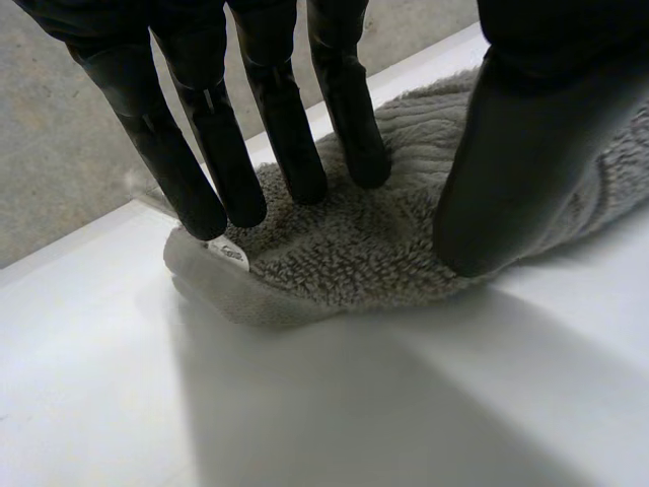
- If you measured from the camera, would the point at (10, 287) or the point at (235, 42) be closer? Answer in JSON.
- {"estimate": "point at (10, 287)"}
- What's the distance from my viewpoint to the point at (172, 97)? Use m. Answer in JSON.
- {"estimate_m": 0.566}
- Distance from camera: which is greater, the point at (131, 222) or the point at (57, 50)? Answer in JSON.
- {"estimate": "point at (57, 50)"}
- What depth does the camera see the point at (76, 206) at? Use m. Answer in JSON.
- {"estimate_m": 0.548}
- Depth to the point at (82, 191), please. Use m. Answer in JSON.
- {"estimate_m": 0.547}
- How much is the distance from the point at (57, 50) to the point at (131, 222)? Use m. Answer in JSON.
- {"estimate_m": 0.268}
